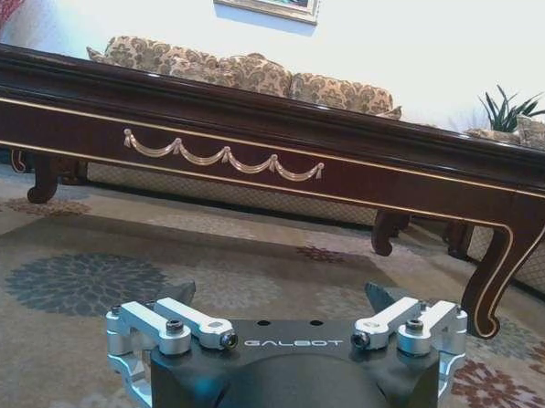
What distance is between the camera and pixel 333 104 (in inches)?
98.78

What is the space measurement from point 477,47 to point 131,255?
3105 millimetres

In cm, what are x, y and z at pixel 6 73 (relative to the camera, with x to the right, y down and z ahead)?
(-55.4, -27.3, 72.9)

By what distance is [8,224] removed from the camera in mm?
1147

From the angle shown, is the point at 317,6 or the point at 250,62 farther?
the point at 317,6

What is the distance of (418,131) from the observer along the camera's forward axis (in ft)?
2.661

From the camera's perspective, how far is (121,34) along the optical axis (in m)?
2.630

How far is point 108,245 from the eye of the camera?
1.138 m

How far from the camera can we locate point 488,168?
87.5 centimetres

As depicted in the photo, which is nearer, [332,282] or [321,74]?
[332,282]

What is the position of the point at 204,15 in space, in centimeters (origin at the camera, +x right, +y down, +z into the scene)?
(-51.1, -141.3, 266.8)

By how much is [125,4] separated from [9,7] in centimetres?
76.8

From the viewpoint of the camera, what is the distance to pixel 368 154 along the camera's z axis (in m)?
0.839

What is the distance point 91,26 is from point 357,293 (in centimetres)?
269.8

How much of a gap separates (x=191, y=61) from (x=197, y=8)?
56.2cm

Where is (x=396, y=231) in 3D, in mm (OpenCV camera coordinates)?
(726, 161, 2119)

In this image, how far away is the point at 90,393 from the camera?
52.6 cm

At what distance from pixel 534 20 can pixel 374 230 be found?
258.7 cm

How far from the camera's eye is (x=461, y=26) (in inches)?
112.75

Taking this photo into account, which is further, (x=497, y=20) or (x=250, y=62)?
(x=497, y=20)

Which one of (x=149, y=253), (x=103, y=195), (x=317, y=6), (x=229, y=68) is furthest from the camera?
(x=317, y=6)

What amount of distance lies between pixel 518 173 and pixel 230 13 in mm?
2434

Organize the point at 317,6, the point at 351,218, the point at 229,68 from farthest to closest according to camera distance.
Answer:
the point at 317,6
the point at 229,68
the point at 351,218
